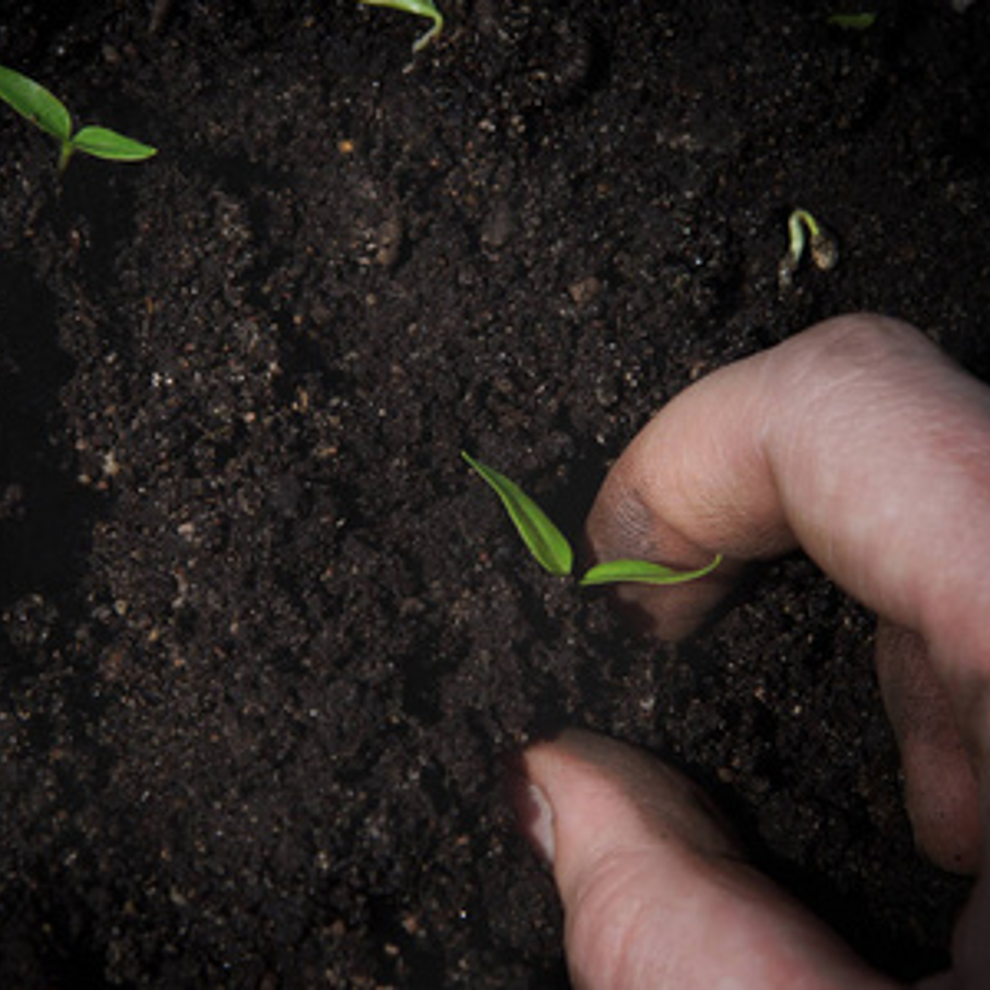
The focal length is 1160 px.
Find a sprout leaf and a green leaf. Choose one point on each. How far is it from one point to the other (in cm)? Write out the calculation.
Sprout leaf: pixel (529, 523), depth ≈ 11.1 cm
Green leaf: pixel (641, 572), depth ≈ 11.0 cm
Gap in the image plane ≈ 1.2 cm
Depth gap = 11.1 - 11.0 = 0.1 cm
Distance = sqrt(gap in the image plane^2 + depth gap^2) = sqrt(1.2^2 + 0.1^2) = 1.2 cm
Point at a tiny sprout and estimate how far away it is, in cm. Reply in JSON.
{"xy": [562, 549], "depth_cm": 11.2}
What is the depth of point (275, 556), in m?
0.12
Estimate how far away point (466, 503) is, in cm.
12.1
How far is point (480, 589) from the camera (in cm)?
11.9
